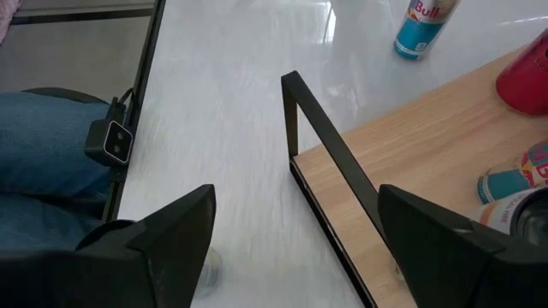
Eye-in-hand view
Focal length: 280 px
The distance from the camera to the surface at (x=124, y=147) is 34.9 cm.
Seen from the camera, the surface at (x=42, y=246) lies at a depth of 44.2 cm.
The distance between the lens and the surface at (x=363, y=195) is 14.5 cm.
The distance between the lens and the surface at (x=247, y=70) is 41.2 cm.
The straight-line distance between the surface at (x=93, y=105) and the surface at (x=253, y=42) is 37.0 cm.
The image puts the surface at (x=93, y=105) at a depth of 57.0 cm.
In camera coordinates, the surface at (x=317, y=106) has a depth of 16.9 cm.
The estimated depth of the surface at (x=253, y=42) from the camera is 43.4 cm.
